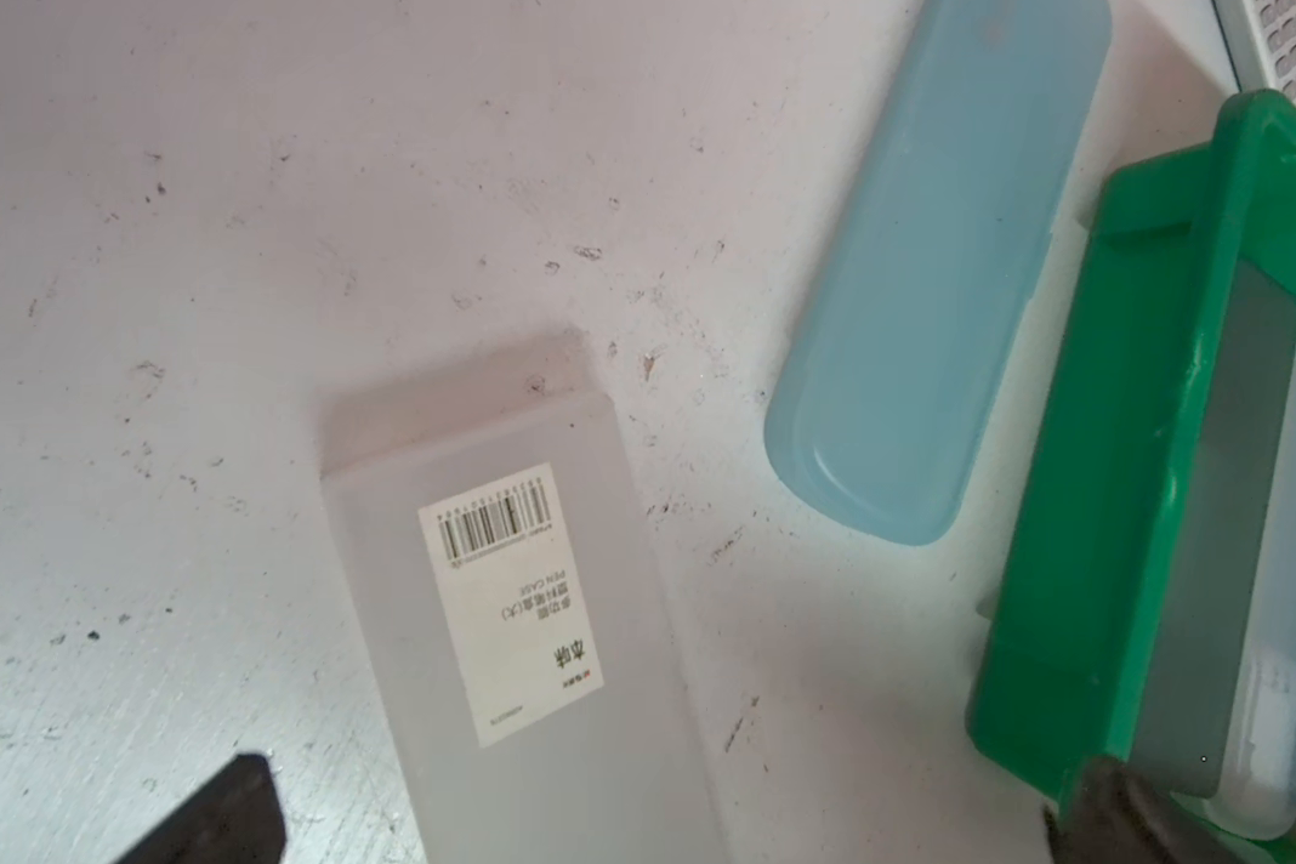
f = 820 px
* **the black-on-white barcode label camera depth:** 21.7 centimetres
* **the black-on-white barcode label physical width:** 3.6 centimetres
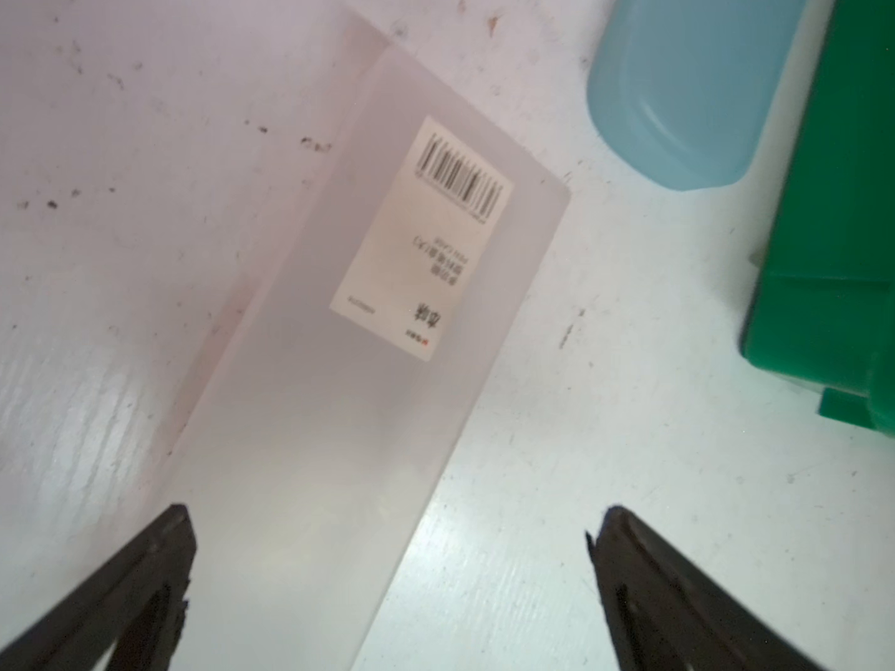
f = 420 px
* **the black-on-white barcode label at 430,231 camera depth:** 11.5 centimetres
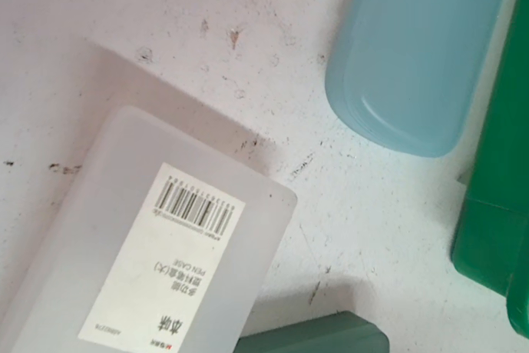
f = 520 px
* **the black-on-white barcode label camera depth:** 16.8 centimetres
